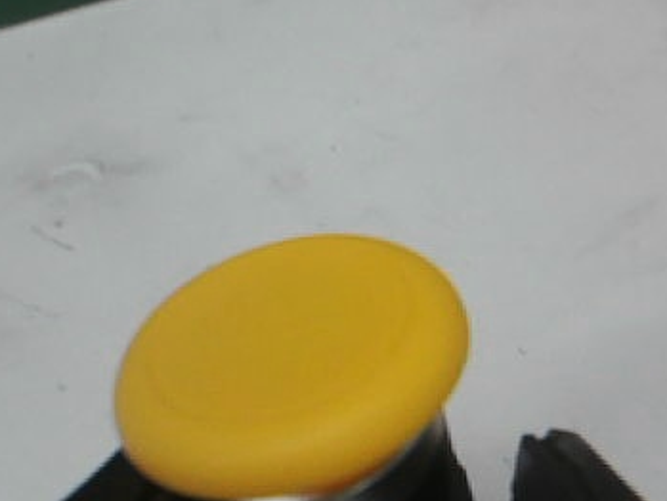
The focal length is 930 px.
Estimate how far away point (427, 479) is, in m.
0.10
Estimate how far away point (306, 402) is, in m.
0.09
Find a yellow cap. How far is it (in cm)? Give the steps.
Pixel: (287, 373)
Edge pixels: (120, 380), (465, 352)
Apparent size = √((465 − 120)² + (380 − 352)²) = 346 px
True size ≈ 3.7 cm
Depth = focal length × true size ÷ apparent size = 930 × 3.7 ÷ 346 = 9.9 cm
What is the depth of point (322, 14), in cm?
27.0
